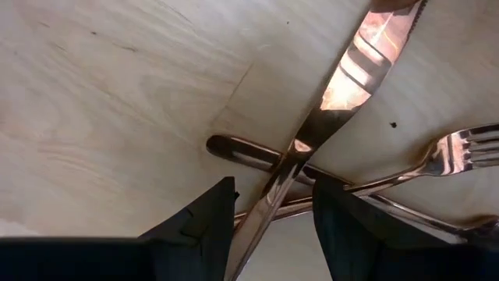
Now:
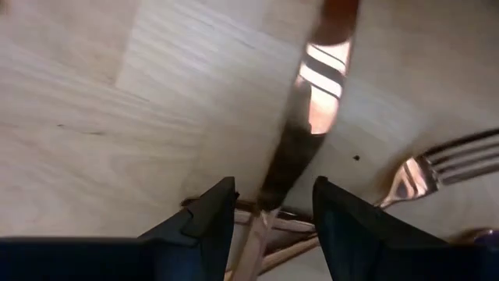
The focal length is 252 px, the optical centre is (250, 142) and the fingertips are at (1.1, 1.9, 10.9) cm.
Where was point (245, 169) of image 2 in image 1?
[280, 115]
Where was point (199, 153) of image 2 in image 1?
[236, 90]
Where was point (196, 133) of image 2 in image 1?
[237, 69]
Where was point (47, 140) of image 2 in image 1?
[76, 47]
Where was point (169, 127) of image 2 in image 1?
[210, 57]
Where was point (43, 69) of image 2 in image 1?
out of view
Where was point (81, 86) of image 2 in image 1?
out of view
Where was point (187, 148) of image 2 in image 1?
[225, 83]
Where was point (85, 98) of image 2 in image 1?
[124, 7]
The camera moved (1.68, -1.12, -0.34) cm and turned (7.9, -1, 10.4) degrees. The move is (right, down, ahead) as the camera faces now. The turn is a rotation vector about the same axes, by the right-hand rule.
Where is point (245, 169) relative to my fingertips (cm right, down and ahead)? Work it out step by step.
Match in image 1: (280, 115)
Lens distortion: small
Without the rotation = (280, 115) rotated by (-7.9, 1, -10.4) degrees = (282, 144)
Disparity in x = 282 - 245 = 37 px
Pixels from centre = 282 - 250 = 32 px
Depth = (focal length * move right - pixels from centre * move ahead) / disparity = (252 * 1.68 - 32 * (-0.34)) / 37 = (423.36 - (-10.88)) / 37 = 434.24 / 37 = 11.7 cm
Right of the camera = (x - centre x) * depth / focal length = (245 - 250) * 11.7 / 252 = -0.2 cm
Down from the camera = (y - centre y) * depth / focal length = (169 - 142) * 11.7 / 252 = 1.3 cm
From the fingertips = (right, down, depth) - fingertips = (-0.2, 1.3, 11.7) - (1.1, 1.9, 10.9) = (-1.3, -0.6, 0.8) cm
Would closing now pinch that exact spot? maybe
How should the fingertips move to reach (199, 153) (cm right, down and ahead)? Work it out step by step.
Match in image 1: (236, 90)
Lens distortion: small
Without the rotation = (236, 90) rotated by (-7.9, 1, -10.4) degrees = (235, 128)
Disparity in x = 235 - 199 = 36 px
Pixels from centre = 235 - 250 = -15 px
Depth = (focal length * move right - pixels from centre * move ahead) / disparity = (252 * 1.68 - (-15) * (-0.34)) / 36 = (423.36 - 5.1) / 36 = 418.26 / 36 = 11.6 cm
Right of the camera = (x - centre x) * depth / focal length = (199 - 250) * 11.6 / 252 = -2.3 cm
Down from the camera = (y - centre y) * depth / focal length = (153 - 142) * 11.6 / 252 = 0.5 cm
From the fingertips = (right, down, depth) - fingertips = (-2.3, 0.5, 11.6) - (1.1, 1.9, 10.9) = (-3.4, -1.4, 0.7) cm
Would closing now pinch that exact spot? maybe
